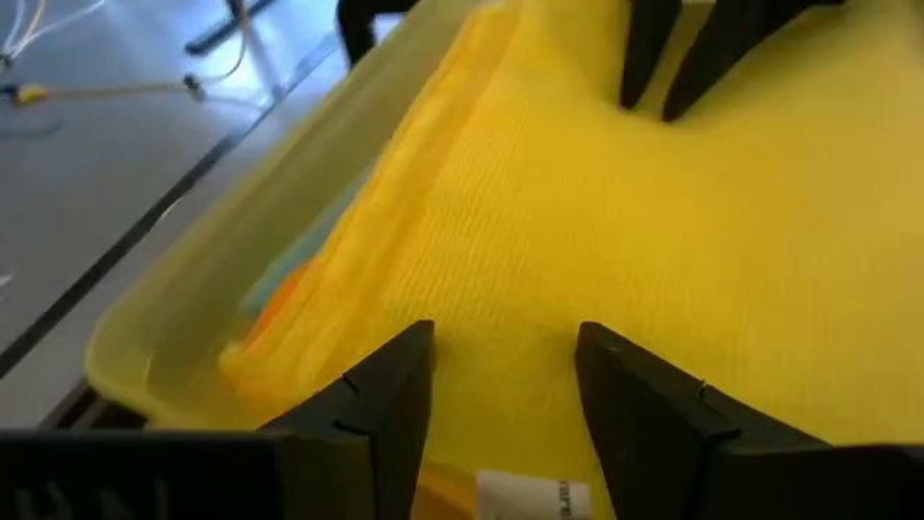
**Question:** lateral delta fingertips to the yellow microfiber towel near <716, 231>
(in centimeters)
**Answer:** right by 6

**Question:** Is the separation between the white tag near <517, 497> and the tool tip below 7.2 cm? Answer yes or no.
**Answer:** yes

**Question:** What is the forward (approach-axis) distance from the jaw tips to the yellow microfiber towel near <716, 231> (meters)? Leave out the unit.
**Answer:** 0.03

